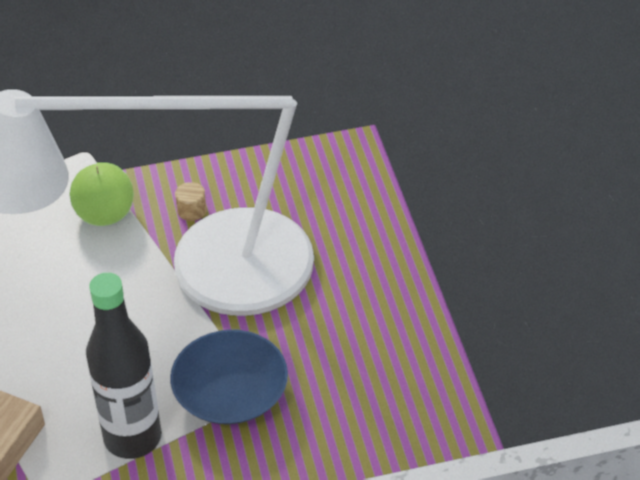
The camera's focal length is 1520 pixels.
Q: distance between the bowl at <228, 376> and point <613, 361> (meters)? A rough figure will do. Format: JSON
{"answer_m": 1.2}

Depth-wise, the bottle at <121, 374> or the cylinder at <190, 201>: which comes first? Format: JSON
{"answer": "bottle"}

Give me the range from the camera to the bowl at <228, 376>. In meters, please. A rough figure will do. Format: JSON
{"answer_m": 1.6}

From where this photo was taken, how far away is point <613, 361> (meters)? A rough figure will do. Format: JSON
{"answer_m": 2.6}

